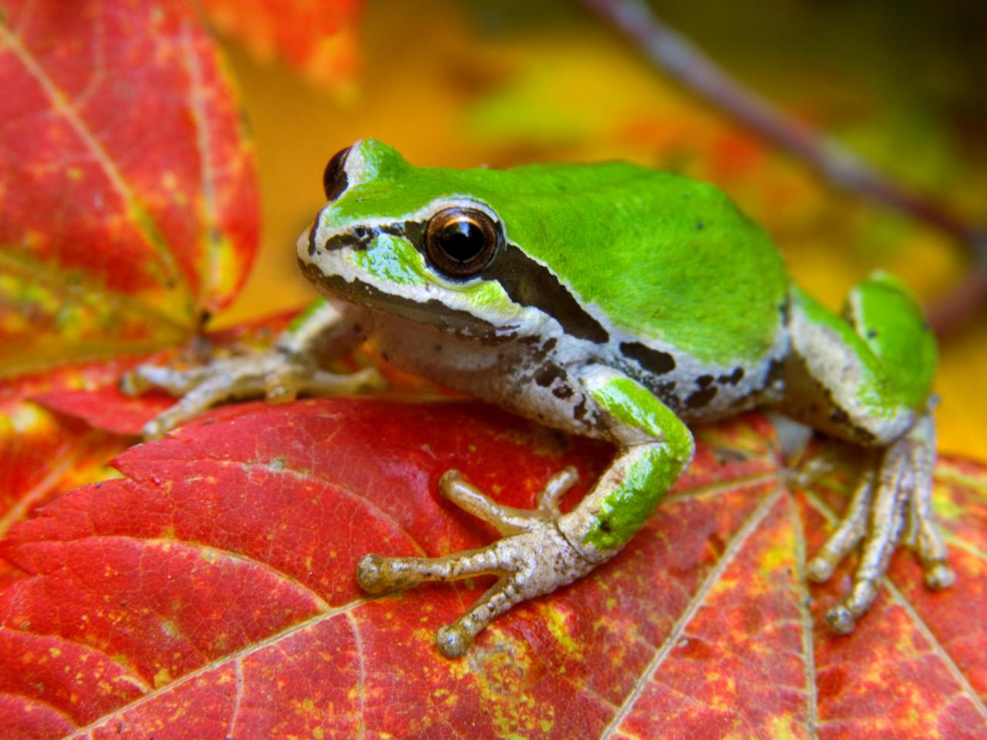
Measured from the camera, the farther of pixel (160, 51) and pixel (143, 606) is pixel (160, 51).
The tree frog at (593, 352) sits 3.4 in from the camera.
The camera is separated from pixel (287, 452) by 3.0 in.
Relative to the camera, pixel (860, 412) sits at a depth of 3.6 in.
A string stretched from the tree frog at (593, 352) to pixel (160, 51) would measure 1.5 in.
